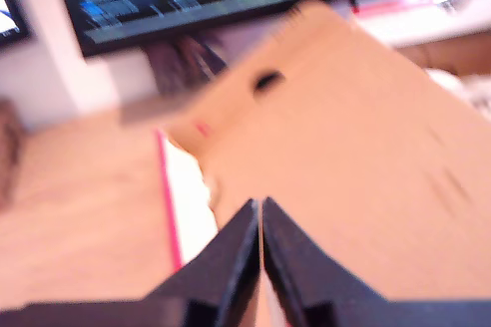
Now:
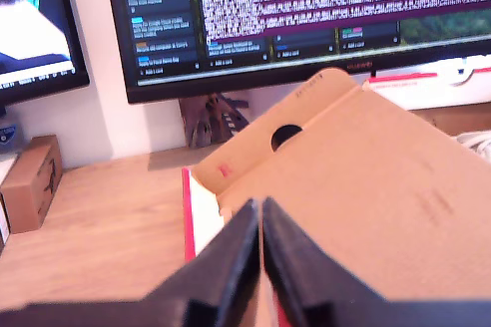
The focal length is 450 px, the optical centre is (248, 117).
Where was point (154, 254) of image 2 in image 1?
[137, 233]
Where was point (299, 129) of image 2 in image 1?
[282, 77]
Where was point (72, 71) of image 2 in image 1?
[15, 30]
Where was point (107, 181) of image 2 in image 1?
[76, 145]
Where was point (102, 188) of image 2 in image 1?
[71, 155]
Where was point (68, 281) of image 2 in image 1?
[47, 274]
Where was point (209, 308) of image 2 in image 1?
on the gripper
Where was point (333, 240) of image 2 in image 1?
[333, 223]
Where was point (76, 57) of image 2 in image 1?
[14, 11]
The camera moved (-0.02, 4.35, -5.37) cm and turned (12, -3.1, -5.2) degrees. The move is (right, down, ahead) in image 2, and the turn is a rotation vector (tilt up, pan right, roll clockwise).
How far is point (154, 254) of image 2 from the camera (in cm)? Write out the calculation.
In image 1: (137, 233)
Lens distortion: small
With the camera's turn undone = (137, 233) rotated by (-12, 3.1, 5.2) degrees = (140, 328)
Shift in y = 328 - 254 = 74 px
Pixels from centre = 328 - 117 = 211 px
Depth = (focal length * move down - pixels from centre * move ahead) / shift = (450 * 4.35 - 211 * (-5.37)) / 74 = (1957.5 - (-1133.07)) / 74 = 3090.57 / 74 = 41.8 cm
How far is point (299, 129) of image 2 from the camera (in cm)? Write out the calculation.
In image 1: (282, 77)
Lens distortion: small
With the camera's turn undone = (282, 77) rotated by (-12, 3.1, 5.2) degrees = (306, 176)
Shift in y = 176 - 129 = 47 px
Pixels from centre = 176 - 117 = 59 px
Depth = (focal length * move down - pixels from centre * move ahead) / shift = (450 * 4.35 - 59 * (-5.37)) / 47 = (1957.5 - (-316.83)) / 47 = 2274.33 / 47 = 48.4 cm
